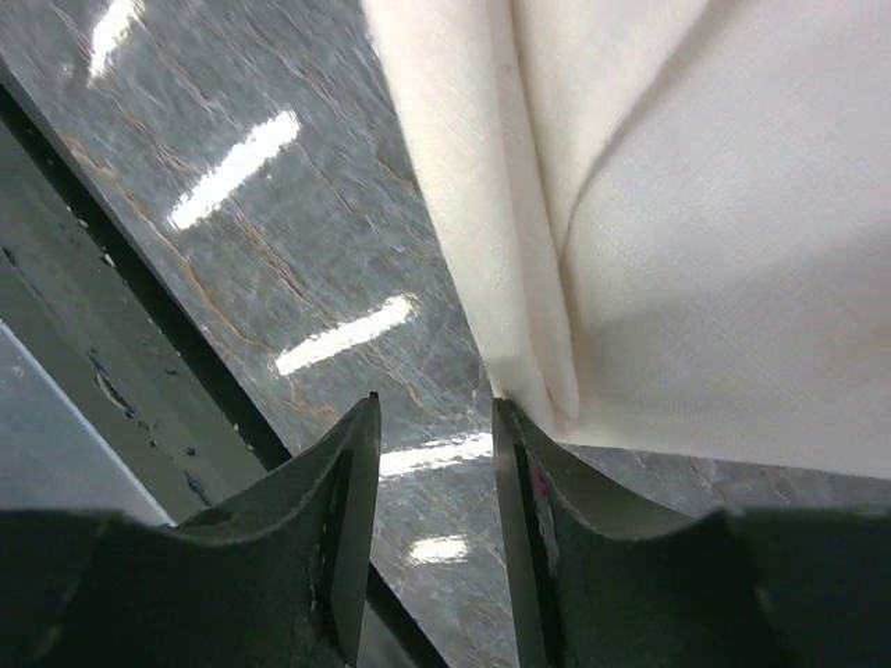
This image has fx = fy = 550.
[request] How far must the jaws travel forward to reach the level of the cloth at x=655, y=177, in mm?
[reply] 25 millimetres
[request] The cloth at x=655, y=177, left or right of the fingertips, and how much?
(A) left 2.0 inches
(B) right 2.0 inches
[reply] (B) right 2.0 inches
